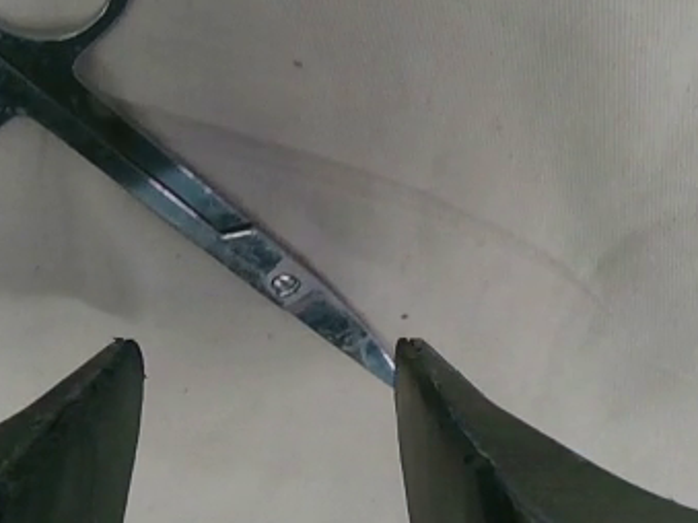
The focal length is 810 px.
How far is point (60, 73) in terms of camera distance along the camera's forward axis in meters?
0.12

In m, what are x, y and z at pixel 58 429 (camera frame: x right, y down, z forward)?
(-0.036, 0.021, 0.100)

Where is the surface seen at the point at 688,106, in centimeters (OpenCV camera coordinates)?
(6.5, -3.0, 15.5)

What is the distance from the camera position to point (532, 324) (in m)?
0.18

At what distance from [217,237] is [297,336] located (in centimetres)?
3.3

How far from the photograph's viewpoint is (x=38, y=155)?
0.432 feet

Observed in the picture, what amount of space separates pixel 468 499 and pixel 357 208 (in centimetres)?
7.4

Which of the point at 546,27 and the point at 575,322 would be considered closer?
the point at 546,27

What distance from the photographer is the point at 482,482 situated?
86 mm

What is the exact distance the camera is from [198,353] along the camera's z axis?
0.17 meters

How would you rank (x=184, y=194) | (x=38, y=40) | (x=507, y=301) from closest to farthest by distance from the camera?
(x=38, y=40)
(x=184, y=194)
(x=507, y=301)

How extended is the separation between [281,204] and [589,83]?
0.06m

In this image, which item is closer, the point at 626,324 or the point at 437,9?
the point at 437,9

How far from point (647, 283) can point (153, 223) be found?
0.364 ft

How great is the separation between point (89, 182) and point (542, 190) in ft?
0.28

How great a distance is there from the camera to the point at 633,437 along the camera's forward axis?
0.22 meters

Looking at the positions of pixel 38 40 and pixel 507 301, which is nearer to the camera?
pixel 38 40

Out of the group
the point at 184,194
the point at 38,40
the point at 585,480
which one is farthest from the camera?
the point at 184,194

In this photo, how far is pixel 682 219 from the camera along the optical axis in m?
0.17

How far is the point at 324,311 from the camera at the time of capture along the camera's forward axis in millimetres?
169

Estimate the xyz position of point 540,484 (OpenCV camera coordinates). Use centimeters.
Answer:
(2.0, 2.3, 8.5)

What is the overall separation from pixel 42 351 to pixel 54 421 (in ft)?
0.20

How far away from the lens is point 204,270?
15.5 cm
